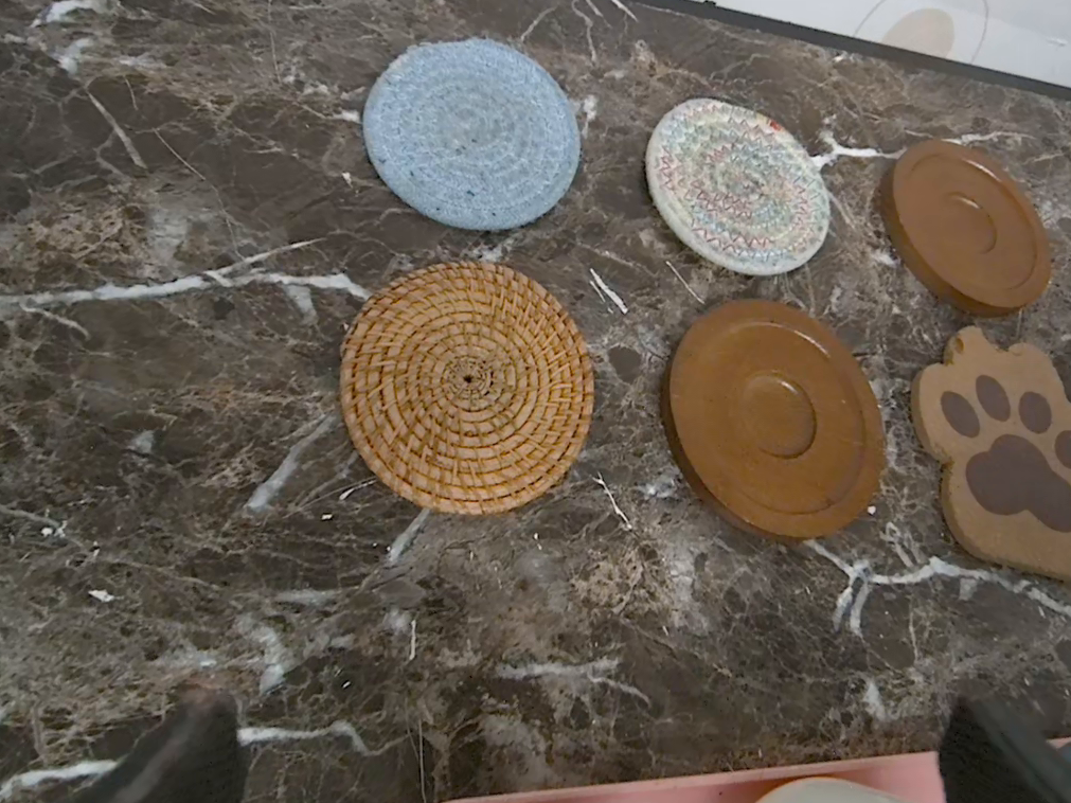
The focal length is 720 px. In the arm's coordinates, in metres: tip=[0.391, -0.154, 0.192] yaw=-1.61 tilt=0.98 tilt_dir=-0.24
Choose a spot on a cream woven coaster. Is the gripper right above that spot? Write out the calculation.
Cream woven coaster: pixel (738, 184)
Where the gripper would land: (436, 750)
Error right in the image ≈ 0.136 m
Error up in the image ≈ 0.251 m
Image right, in the arm's axes = (cos(yaw), sin(yaw)) = (cos(-1.61), sin(-1.61)) = (-0.039, -0.999)
Image up, in the arm's axes = (-sin(yaw), cos(yaw)) = (0.999, -0.039)
Move = error right * image right + error up * image up = 0.136 * (-0.039, -0.999) + 0.251 * (0.999, -0.039) = (0.245, -0.146) m
New position = tip + move = (0.391, -0.154) + (0.245, -0.146) = (0.636, -0.300) m
Distance to move = sqrt(0.245^2 + (-0.146)^2) = 0.285 m
Lined up (within 0.02 m)? 0.285 >= 0.02, so no
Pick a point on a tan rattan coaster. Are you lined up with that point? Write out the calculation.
Tan rattan coaster: pixel (466, 386)
Where the gripper would land: (436, 750)
Error right in the image ≈ 0.000 m
Error up in the image ≈ 0.126 m
Image right, in the arm's axes = (cos(yaw), sin(yaw)) = (cos(-1.61), sin(-1.61)) = (-0.039, -0.999)
Image up, in the arm's axes = (-sin(yaw), cos(yaw)) = (0.999, -0.039)
Move = error right * image right + error up * image up = 0.000 * (-0.039, -0.999) + 0.126 * (0.999, -0.039) = (0.126, -0.005) m
New position = tip + move = (0.391, -0.154) + (0.126, -0.005) = (0.517, -0.159) m
Distance to move = sqrt(0.126^2 + (-0.005)^2) = 0.126 m
Lined up (within 0.02 m)? 0.126 >= 0.02, so no
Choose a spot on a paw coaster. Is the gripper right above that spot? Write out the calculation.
Paw coaster: pixel (1014, 452)
Where the gripper would land: (436, 750)
Error right in the image ≈ 0.280 m
Error up in the image ≈ 0.122 m
Image right, in the arm's axes = (cos(yaw), sin(yaw)) = (cos(-1.61), sin(-1.61)) = (-0.039, -0.999)
Image up, in the arm's axes = (-sin(yaw), cos(yaw)) = (0.999, -0.039)
Move = error right * image right + error up * image up = 0.280 * (-0.039, -0.999) + 0.122 * (0.999, -0.039) = (0.111, -0.284) m
New position = tip + move = (0.391, -0.154) + (0.111, -0.284) = (0.502, -0.438) m
Distance to move = sqrt(0.111^2 + (-0.284)^2) = 0.305 m
Lined up (within 0.02 m)? 0.305 >= 0.02, so no
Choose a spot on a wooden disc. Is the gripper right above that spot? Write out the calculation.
Wooden disc: pixel (775, 417)
Where the gripper would land: (436, 750)
Error right in the image ≈ 0.144 m
Error up in the image ≈ 0.127 m
Image right, in the arm's axes = (cos(yaw), sin(yaw)) = (cos(-1.61), sin(-1.61)) = (-0.039, -0.999)
Image up, in the arm's axes = (-sin(yaw), cos(yaw)) = (0.999, -0.039)
Move = error right * image right + error up * image up = 0.144 * (-0.039, -0.999) + 0.127 * (0.999, -0.039) = (0.121, -0.149) m
New position = tip + move = (0.391, -0.154) + (0.121, -0.149) = (0.512, -0.303) m
Distance to move = sqrt(0.121^2 + (-0.149)^2) = 0.192 m
Lined up (within 0.02 m)? 0.192 >= 0.02, so no
